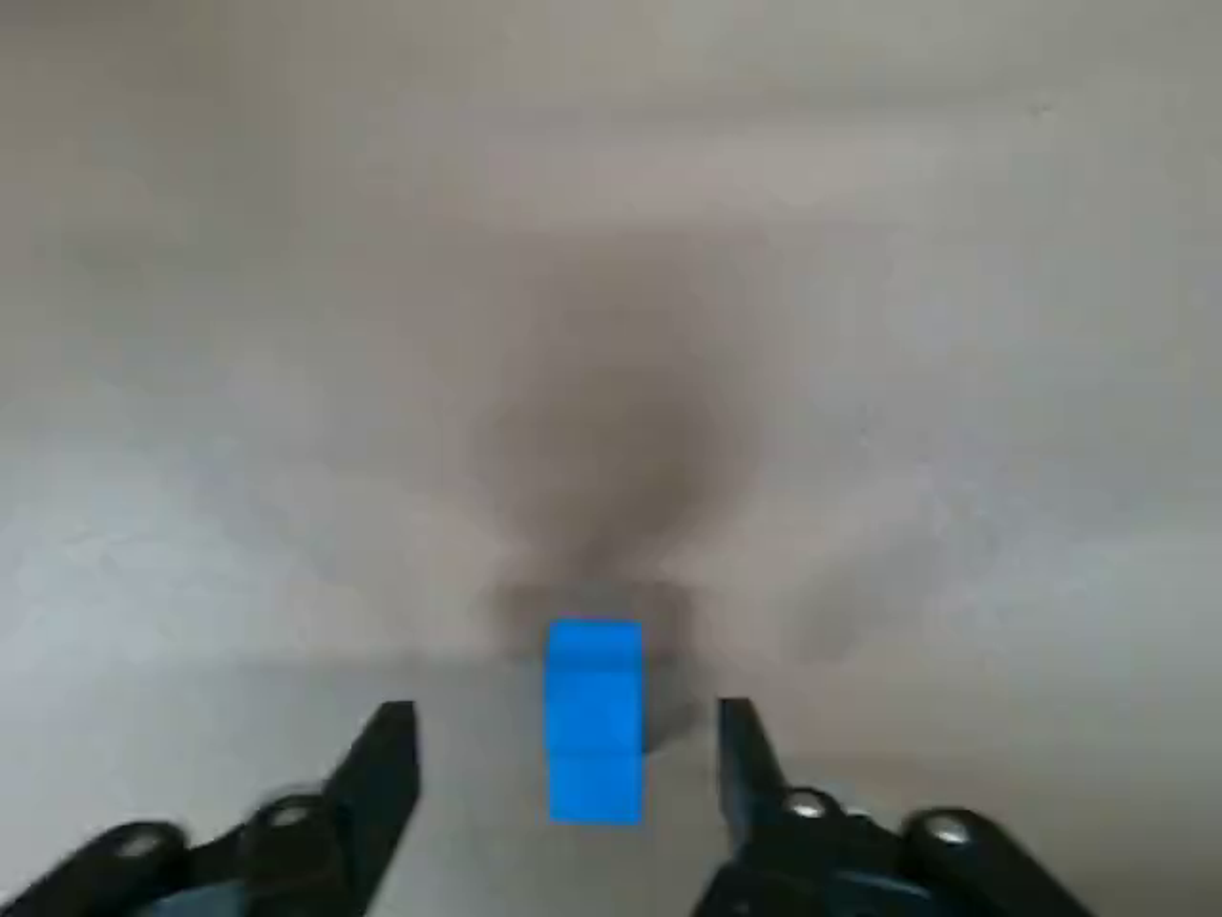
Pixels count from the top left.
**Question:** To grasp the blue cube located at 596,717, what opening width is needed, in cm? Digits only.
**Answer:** 1.9

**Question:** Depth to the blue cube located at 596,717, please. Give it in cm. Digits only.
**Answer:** 13.7

